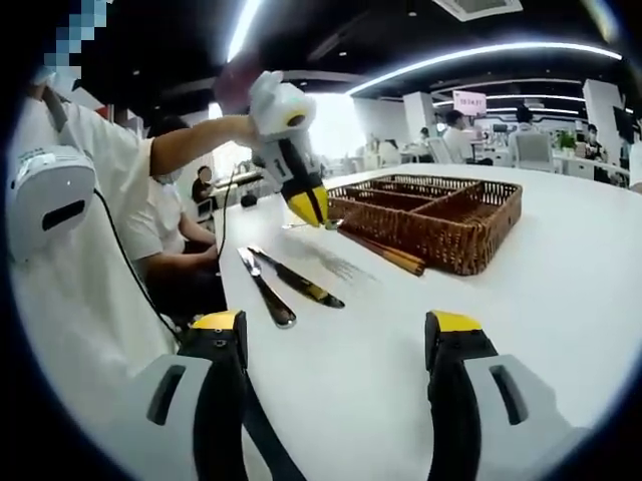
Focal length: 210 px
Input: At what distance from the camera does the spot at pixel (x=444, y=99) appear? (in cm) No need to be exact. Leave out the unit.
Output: 406
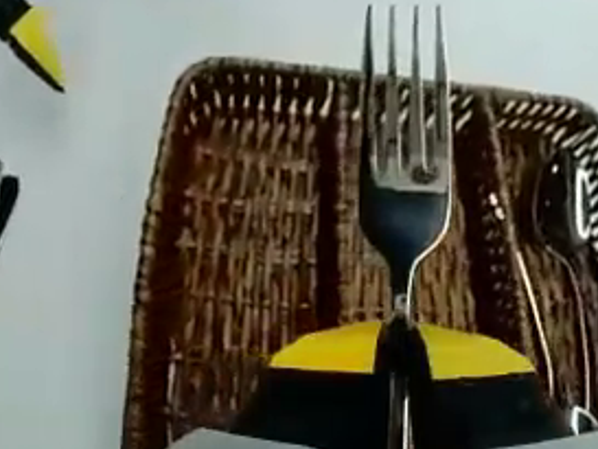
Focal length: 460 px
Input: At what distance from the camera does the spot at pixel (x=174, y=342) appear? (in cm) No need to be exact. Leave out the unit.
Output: 22
